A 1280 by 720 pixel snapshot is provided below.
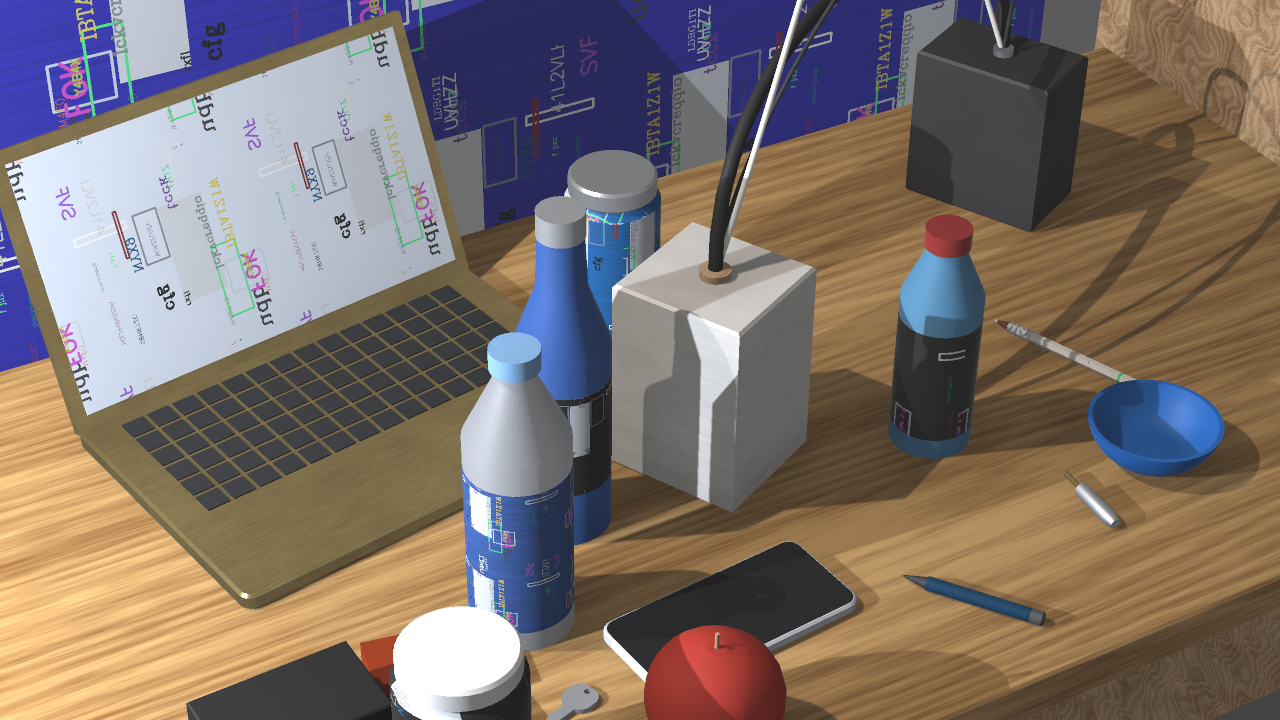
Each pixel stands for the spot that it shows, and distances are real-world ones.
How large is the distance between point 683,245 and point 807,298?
3.39 inches

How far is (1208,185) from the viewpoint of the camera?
186.3 cm

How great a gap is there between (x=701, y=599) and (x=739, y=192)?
0.25 meters

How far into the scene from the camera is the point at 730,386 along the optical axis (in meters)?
1.48

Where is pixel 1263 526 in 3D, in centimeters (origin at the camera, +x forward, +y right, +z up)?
(153.4, 39.7, -10.6)

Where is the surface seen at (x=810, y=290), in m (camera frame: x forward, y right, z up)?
(1.520, 0.107, 0.044)

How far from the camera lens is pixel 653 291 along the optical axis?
4.895 ft

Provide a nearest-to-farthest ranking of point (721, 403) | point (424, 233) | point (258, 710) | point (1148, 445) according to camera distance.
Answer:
1. point (258, 710)
2. point (721, 403)
3. point (1148, 445)
4. point (424, 233)

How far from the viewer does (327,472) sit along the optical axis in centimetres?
155.1

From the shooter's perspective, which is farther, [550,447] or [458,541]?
[458,541]

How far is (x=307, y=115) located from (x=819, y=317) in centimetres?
38.6

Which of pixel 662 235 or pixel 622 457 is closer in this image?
pixel 622 457

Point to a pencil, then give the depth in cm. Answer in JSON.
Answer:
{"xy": [1064, 352], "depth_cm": 167.4}

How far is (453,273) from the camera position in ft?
5.69

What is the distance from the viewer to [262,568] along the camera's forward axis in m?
1.48

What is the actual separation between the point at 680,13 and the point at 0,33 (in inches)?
21.74

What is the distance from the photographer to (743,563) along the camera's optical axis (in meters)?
1.49

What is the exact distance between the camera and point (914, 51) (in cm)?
208.1

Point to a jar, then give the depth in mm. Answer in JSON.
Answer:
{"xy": [460, 668], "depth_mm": 1259}
